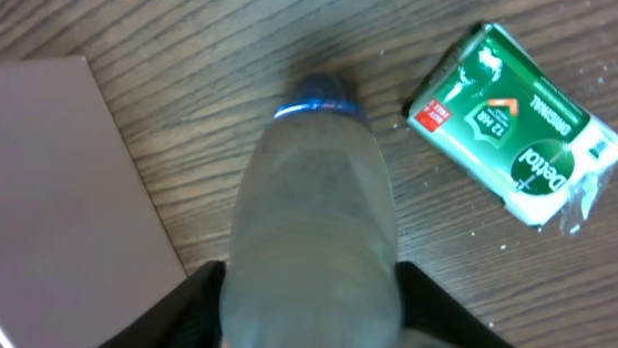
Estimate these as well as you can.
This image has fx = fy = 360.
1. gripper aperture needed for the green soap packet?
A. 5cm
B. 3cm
A.
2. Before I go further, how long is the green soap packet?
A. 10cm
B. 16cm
A.
